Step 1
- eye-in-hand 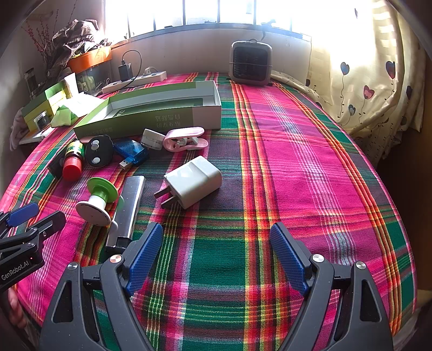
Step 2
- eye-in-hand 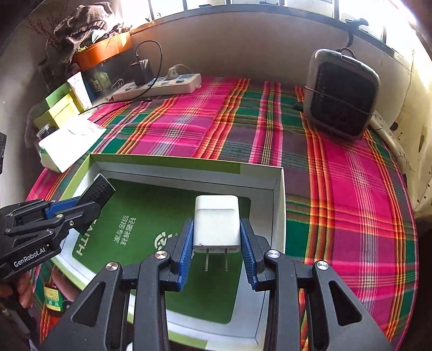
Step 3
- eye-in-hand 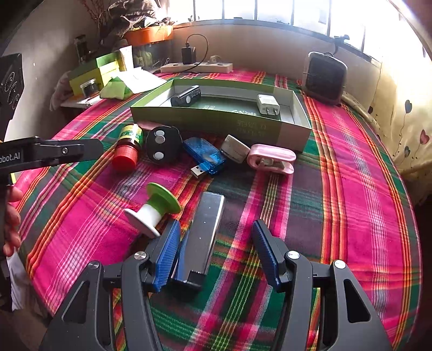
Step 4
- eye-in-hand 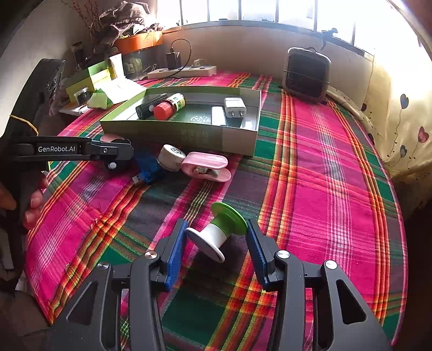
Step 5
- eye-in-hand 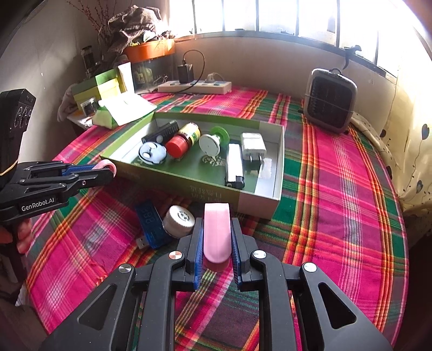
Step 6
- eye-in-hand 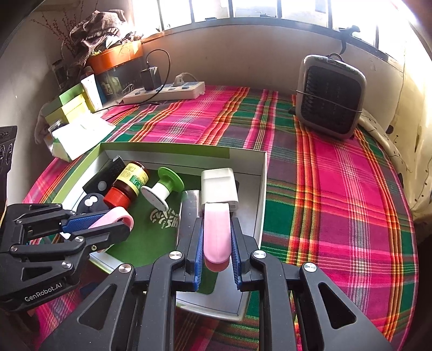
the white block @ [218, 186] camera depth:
151 mm.
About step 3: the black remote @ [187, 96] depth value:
248 mm.
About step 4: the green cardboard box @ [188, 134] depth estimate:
192 mm.
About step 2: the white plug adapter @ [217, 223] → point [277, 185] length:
70 mm.
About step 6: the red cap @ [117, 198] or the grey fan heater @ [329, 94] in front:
The red cap.
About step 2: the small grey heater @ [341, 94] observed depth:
160 mm.
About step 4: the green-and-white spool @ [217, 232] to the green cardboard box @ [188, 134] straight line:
127 mm.
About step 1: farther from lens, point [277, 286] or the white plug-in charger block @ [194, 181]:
The white plug-in charger block @ [194, 181].
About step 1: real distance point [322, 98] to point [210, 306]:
634 mm.
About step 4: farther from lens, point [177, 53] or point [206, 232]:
Point [177, 53].
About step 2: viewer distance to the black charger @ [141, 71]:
322 mm.
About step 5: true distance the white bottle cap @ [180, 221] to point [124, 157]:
178 mm.
